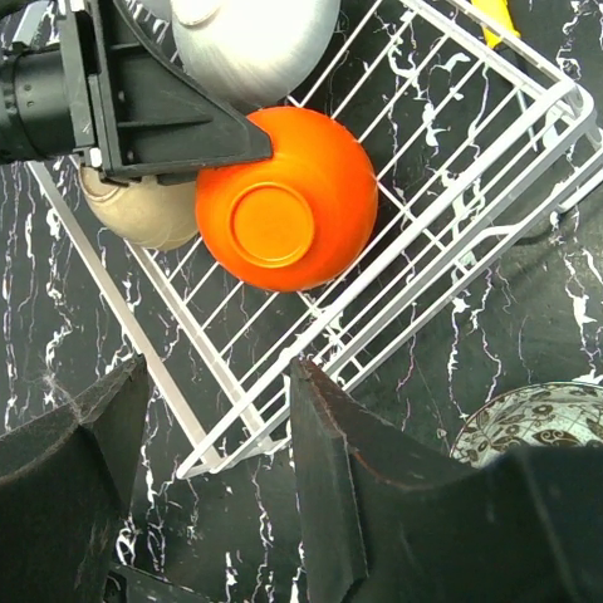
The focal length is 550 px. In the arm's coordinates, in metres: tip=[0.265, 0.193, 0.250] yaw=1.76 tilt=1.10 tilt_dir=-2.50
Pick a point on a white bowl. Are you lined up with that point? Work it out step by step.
White bowl: pixel (251, 43)
Where the gripper would land if it went straight down: (479, 351)
Gap right in the picture ≈ -0.097 m
Gap up in the picture ≈ 0.187 m
Picture right, in the arm's axes = (cos(yaw), sin(yaw)) = (cos(1.76), sin(1.76)) = (-0.188, 0.982)
Picture up, in the arm's axes = (-sin(yaw), cos(yaw)) = (-0.982, -0.188)
Move = gap right × picture right + gap up × picture up = -0.097 × (-0.188, 0.982) + 0.187 × (-0.982, -0.188) = (-0.165, -0.130) m
Target = tip + move = (0.265, 0.193) + (-0.165, -0.130) = (0.100, 0.063) m
Distance to move = √((-0.165)² + (-0.130)²) = 0.210 m
Lined up (within 0.02 m)? 0.210 ≥ 0.02, so no
